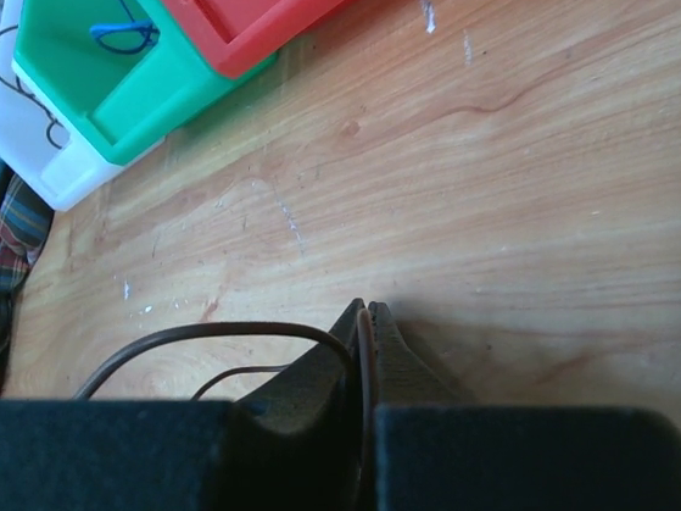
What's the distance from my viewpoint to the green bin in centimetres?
I'd estimate 22.2 centimetres.
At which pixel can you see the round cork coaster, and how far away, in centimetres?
I don't see a round cork coaster.
